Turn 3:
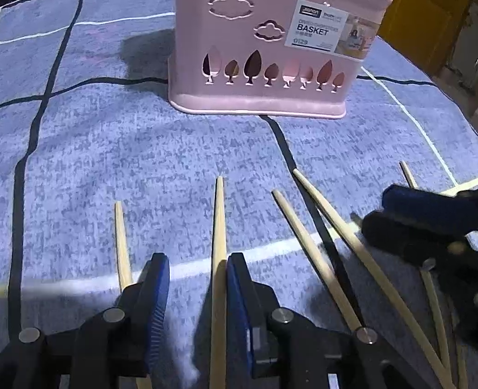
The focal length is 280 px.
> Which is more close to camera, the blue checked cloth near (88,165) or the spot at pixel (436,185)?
The blue checked cloth near (88,165)
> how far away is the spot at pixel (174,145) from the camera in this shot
0.165 m
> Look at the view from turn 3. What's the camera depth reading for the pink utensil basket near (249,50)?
0.163 m
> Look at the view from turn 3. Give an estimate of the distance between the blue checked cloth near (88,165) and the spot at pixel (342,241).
0.149 m
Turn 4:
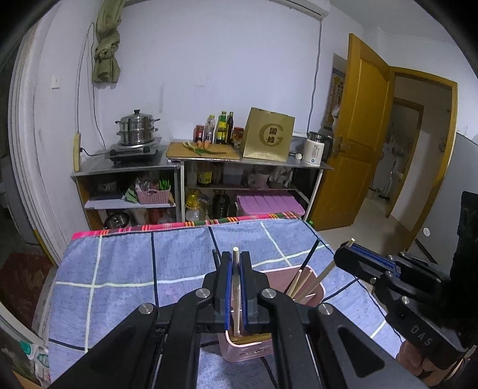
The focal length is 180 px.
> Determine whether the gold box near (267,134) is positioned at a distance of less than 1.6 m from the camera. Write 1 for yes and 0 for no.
1
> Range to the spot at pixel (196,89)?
1.160 m
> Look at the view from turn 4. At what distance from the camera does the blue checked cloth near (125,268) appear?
0.354 m
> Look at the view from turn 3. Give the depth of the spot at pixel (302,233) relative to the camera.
0.145 m
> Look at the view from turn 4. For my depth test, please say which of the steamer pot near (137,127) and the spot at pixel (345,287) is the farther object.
The steamer pot near (137,127)
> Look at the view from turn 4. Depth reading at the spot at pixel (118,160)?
0.898 m
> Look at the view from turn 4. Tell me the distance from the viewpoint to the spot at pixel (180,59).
0.986 m
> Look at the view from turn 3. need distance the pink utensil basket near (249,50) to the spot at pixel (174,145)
0.077 m
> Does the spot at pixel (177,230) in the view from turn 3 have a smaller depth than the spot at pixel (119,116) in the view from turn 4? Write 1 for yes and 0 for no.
1
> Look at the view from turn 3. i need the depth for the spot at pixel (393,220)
0.113 m
